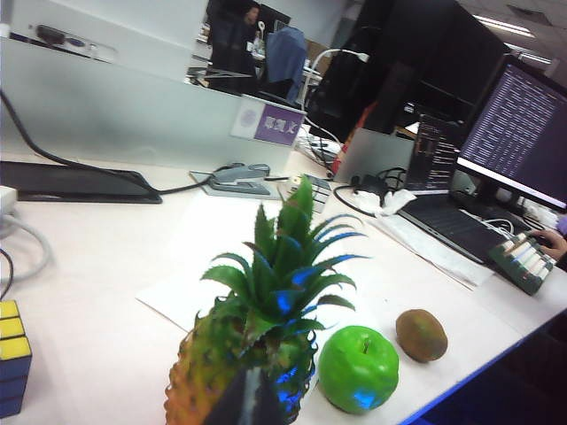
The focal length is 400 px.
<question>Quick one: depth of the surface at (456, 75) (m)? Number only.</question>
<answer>1.440</answer>
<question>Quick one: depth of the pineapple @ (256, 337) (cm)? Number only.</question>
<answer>23.2</answer>
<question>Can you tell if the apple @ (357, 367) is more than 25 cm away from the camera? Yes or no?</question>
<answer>Yes</answer>
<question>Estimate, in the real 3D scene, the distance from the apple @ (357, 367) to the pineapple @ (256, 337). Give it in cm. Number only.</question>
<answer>18.1</answer>
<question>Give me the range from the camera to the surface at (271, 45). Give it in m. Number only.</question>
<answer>3.431</answer>
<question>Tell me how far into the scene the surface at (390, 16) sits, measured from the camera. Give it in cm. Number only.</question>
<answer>114.0</answer>
